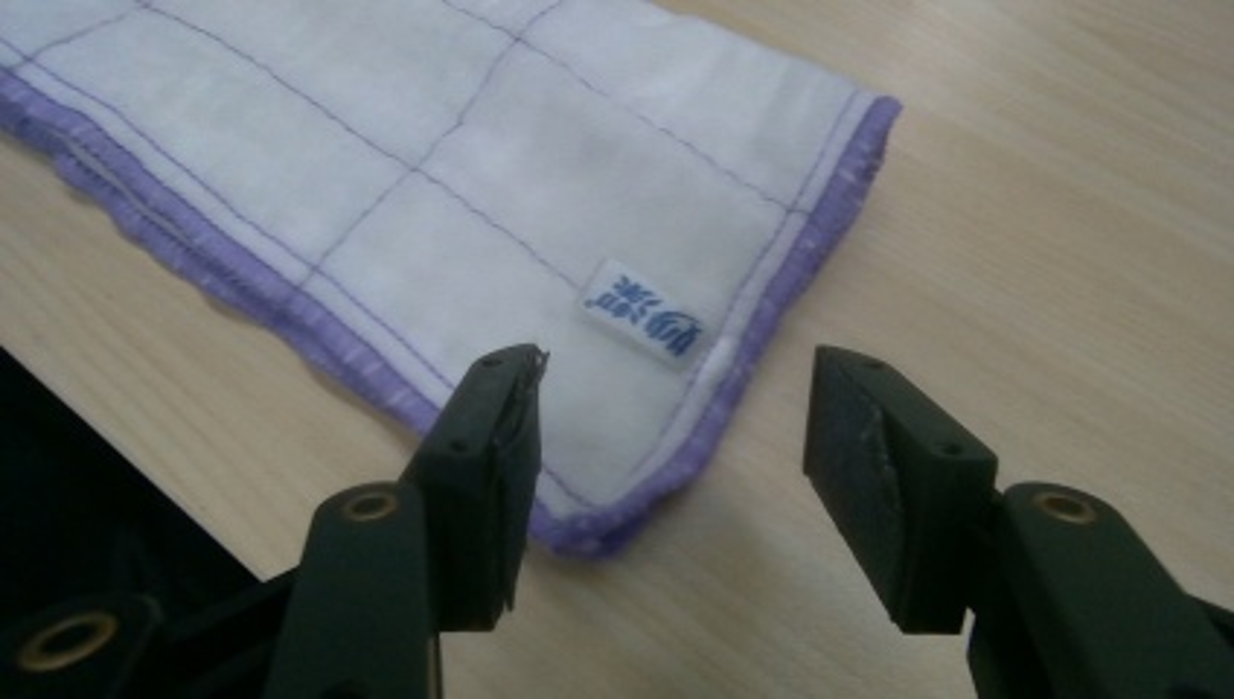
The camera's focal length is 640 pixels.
The small printed label measures 1.4 cm across.
The length of the small printed label is about 2.9 cm.
The distance from the camera to the purple hem @ (592, 534) comes out to 12.4 cm.
Measured point to point, the cloth @ (446, 179) and the purple hem @ (592, 534) are 9.4 cm apart.
